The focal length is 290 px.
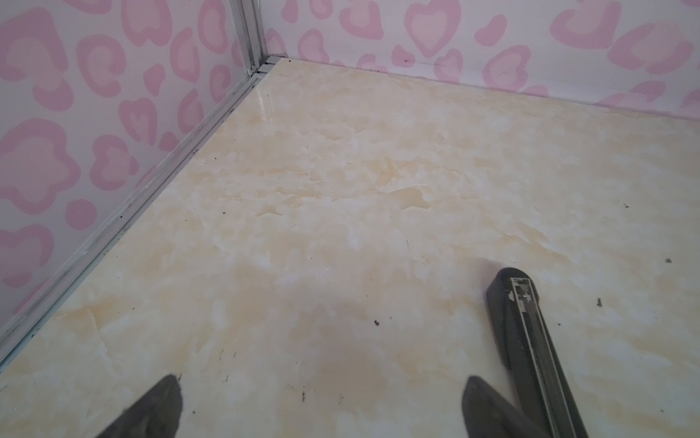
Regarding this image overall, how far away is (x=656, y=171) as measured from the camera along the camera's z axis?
0.344m

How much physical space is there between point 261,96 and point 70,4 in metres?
0.218

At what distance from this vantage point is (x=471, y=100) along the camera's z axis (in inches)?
16.52

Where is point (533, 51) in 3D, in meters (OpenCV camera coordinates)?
(0.240, -0.207, 0.422)

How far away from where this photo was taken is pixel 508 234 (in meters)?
0.293

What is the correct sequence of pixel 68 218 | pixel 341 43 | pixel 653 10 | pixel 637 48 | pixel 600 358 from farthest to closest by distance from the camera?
pixel 341 43 > pixel 637 48 > pixel 653 10 > pixel 68 218 > pixel 600 358

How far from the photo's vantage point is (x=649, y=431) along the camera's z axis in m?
0.207

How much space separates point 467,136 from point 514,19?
0.535ft

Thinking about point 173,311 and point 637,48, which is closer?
point 173,311

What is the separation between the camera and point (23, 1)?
9.04 inches

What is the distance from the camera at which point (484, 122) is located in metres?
0.393

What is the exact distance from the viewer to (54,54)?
0.258 metres

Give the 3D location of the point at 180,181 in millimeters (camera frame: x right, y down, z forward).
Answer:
(-200, -41, 325)

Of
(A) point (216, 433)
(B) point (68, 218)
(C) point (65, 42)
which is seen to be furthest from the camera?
(B) point (68, 218)

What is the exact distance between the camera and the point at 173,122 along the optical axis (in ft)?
1.349

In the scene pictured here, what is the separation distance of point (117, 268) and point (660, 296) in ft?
1.539

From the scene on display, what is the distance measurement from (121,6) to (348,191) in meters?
0.322

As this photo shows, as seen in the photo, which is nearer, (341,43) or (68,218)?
(68,218)

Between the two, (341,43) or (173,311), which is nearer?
(173,311)

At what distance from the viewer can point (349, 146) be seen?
0.362 m

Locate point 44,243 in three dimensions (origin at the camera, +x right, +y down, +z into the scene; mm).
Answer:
(-332, 25, 283)

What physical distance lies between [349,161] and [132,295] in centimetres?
25.4

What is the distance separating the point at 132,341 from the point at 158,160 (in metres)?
0.269
